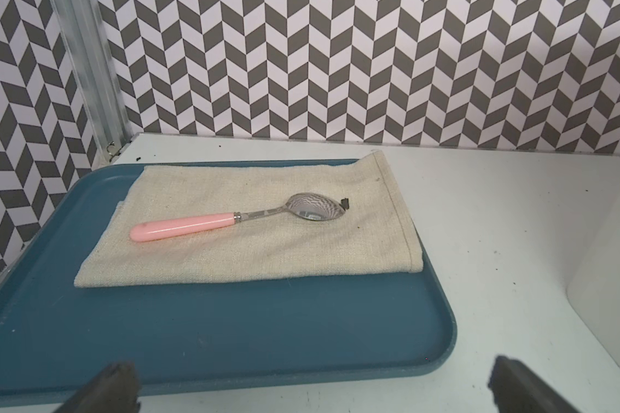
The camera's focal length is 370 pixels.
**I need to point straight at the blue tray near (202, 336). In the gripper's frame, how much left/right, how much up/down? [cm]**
6.2 left, 12.2 down

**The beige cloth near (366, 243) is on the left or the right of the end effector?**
right

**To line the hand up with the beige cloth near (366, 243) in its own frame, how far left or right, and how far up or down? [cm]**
5.7 right, 10.2 down

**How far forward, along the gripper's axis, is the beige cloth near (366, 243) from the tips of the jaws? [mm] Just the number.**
172

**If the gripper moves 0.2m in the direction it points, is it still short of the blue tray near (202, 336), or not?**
No

